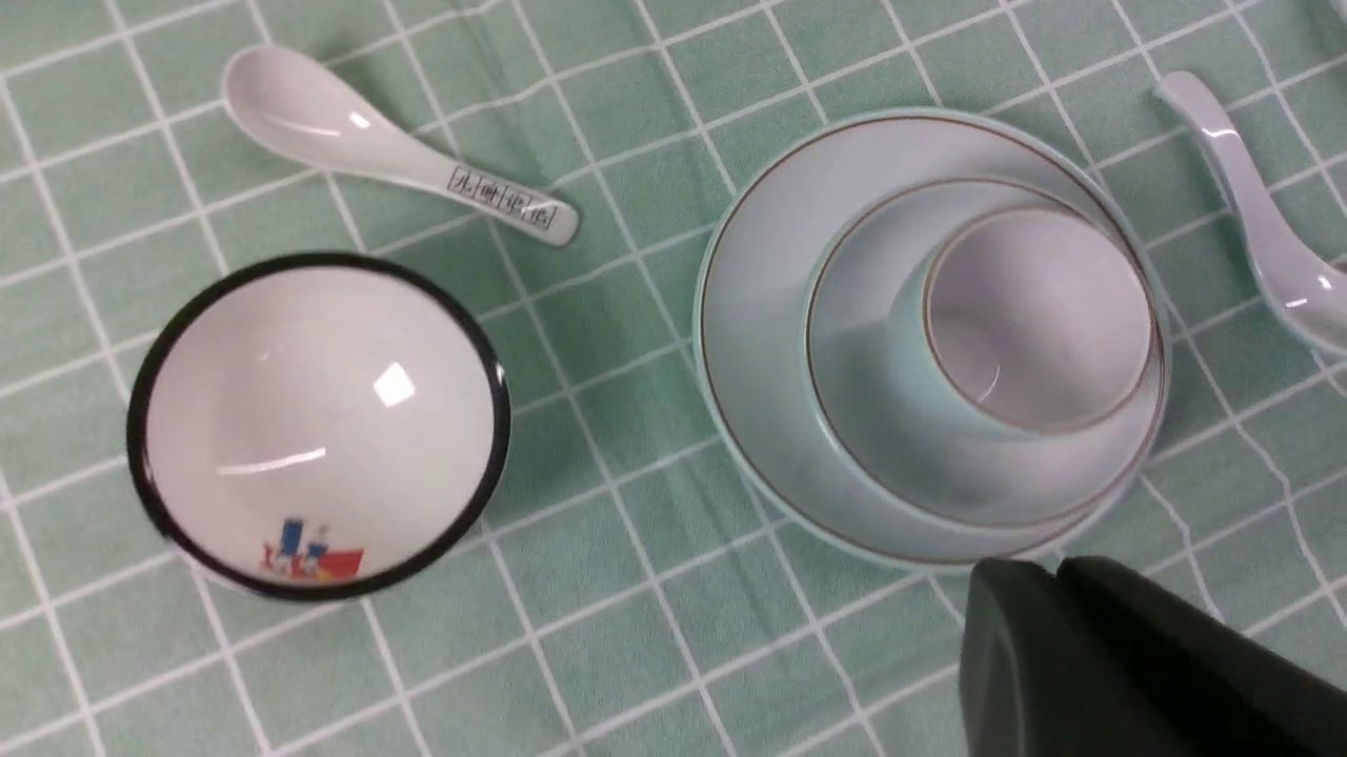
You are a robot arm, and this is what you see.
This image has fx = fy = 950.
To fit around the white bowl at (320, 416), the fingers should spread 4 in.
